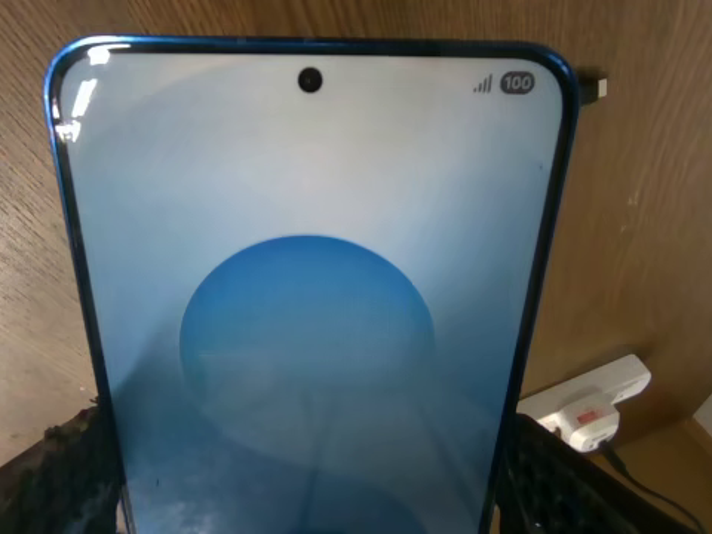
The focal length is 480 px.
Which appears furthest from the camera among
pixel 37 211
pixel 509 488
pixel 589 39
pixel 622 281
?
pixel 622 281

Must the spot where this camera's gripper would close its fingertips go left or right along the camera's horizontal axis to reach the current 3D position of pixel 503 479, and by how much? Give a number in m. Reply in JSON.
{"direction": "right", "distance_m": 0.037}

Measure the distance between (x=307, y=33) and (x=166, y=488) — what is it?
0.490 feet

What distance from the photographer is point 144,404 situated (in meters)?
0.09

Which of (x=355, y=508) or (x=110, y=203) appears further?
(x=355, y=508)

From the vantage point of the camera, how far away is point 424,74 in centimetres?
6.9

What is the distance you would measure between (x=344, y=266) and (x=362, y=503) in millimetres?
50

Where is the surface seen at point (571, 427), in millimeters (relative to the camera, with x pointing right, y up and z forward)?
(209, -157, 485)

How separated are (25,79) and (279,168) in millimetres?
128

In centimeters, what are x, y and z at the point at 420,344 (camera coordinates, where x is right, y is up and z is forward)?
(1.1, -1.3, 8.4)

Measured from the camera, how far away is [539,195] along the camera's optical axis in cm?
7.6

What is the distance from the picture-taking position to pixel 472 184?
0.07 m

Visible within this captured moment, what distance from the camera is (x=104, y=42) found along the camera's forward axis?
0.217ft

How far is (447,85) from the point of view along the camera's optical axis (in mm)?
70

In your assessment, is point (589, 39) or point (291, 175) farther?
point (589, 39)

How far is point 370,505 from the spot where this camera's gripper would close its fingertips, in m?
0.02

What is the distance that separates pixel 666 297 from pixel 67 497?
49.1cm

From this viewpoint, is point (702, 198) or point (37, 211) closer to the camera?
point (37, 211)

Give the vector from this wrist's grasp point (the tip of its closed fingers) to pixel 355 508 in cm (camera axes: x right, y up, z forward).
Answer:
(0.8, -1.4, 0.1)

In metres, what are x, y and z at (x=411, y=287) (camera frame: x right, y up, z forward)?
(0.009, -0.003, 0.080)

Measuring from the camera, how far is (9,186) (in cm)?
16.7

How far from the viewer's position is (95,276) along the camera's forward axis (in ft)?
0.25

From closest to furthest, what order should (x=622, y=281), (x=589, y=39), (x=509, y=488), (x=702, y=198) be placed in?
(x=509, y=488), (x=589, y=39), (x=702, y=198), (x=622, y=281)

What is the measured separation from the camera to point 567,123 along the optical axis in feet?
0.24

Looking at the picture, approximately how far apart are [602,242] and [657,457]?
2.176 ft

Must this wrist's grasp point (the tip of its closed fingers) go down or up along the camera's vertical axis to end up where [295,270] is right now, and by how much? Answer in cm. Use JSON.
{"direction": "up", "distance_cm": 3.3}

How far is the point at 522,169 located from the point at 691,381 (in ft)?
2.49
